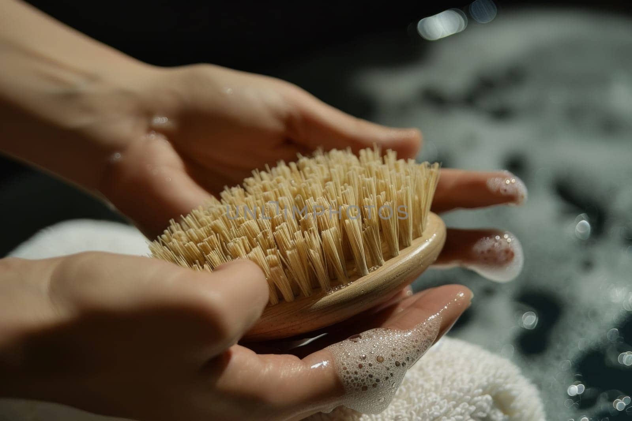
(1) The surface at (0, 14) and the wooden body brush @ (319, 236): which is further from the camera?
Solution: It would be the surface at (0, 14).
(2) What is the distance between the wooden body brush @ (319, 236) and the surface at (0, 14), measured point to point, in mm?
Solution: I'd say 233 mm.
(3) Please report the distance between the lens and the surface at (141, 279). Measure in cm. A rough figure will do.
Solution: 26 cm from the camera.
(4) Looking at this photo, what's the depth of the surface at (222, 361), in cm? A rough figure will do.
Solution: The depth is 27 cm.
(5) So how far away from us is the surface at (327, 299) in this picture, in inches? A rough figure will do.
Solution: I'd estimate 12 in.
